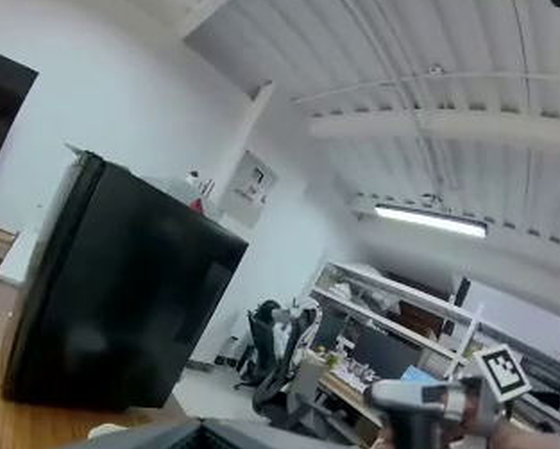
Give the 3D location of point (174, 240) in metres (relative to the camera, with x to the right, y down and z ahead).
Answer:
(-0.187, 0.024, 0.464)

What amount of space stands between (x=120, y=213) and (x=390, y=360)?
2.702m

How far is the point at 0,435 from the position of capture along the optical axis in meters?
0.183

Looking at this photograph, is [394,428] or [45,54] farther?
[45,54]

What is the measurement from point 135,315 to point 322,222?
3.354m

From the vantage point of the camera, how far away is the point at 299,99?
2736mm

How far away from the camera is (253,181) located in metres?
2.572

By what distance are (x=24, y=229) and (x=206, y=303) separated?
159.7cm

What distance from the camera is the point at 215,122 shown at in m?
2.441

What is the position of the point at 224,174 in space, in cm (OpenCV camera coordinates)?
(-47.2, -45.3, 241.7)

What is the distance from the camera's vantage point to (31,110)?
1.355 meters

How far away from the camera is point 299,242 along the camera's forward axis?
333.8 cm

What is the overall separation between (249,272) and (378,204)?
1642 mm

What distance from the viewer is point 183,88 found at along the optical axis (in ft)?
7.166

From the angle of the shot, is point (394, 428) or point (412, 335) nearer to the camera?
point (394, 428)

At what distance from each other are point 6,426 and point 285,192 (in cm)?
283.9

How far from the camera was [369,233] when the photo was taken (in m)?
4.537

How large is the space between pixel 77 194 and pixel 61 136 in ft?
5.843

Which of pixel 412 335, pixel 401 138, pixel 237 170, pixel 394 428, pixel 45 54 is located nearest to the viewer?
pixel 394 428

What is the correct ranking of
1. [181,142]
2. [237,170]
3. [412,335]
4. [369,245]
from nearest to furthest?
1. [181,142]
2. [237,170]
3. [412,335]
4. [369,245]

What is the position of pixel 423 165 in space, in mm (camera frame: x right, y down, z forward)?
(1465, -629, 2869)

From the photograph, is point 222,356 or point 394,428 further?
point 222,356

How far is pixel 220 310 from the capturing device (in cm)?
253.9
